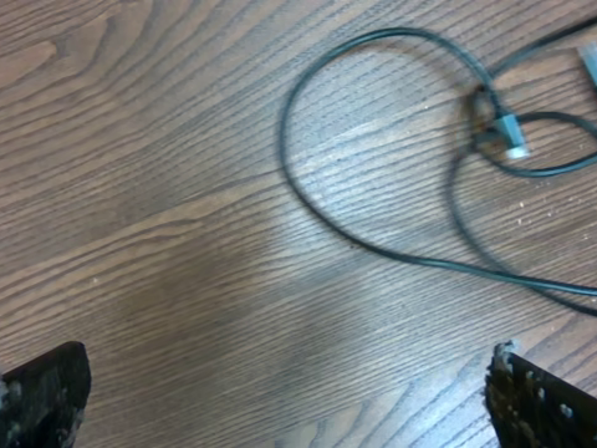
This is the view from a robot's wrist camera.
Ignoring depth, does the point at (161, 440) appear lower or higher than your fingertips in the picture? lower
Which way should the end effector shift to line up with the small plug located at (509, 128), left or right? right
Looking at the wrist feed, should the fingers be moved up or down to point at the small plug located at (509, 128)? up
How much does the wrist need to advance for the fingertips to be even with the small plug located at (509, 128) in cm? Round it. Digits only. 18
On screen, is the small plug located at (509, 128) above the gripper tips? yes
